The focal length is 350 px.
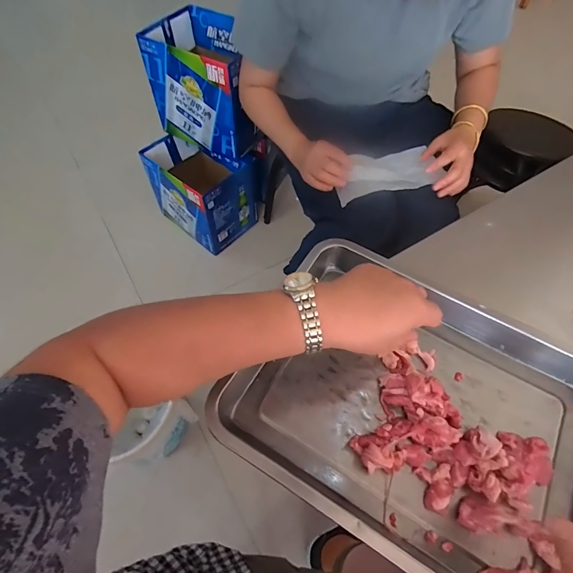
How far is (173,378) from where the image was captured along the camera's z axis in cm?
29.2

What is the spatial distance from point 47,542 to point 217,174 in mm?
1143

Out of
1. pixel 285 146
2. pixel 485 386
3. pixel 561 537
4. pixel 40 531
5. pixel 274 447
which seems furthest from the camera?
pixel 285 146

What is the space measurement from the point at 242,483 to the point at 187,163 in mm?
959

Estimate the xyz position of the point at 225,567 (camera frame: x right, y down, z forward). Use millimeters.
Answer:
(-73, 337, 424)

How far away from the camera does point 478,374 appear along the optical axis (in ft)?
1.374

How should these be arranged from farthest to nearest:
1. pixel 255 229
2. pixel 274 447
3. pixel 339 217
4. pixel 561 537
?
pixel 255 229
pixel 339 217
pixel 274 447
pixel 561 537

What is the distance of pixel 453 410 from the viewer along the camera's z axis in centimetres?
38.9

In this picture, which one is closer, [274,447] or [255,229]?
[274,447]

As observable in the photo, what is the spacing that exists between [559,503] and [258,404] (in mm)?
327

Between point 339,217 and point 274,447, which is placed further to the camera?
point 339,217

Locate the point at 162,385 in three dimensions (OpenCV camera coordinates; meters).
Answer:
(-0.101, 0.081, 0.289)

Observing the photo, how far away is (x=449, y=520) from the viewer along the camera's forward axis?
0.351 m

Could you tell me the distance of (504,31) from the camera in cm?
70.1

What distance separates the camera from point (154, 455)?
26.71 inches

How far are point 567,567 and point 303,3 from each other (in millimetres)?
783

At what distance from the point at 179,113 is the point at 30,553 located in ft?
3.444

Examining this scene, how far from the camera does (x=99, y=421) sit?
23.6 cm

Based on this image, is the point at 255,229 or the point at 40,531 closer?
the point at 40,531

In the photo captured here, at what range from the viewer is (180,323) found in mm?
295

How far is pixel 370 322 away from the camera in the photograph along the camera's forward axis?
293 mm

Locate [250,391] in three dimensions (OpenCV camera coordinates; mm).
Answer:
(-41, 120, 404)

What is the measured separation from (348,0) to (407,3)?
11.2 centimetres
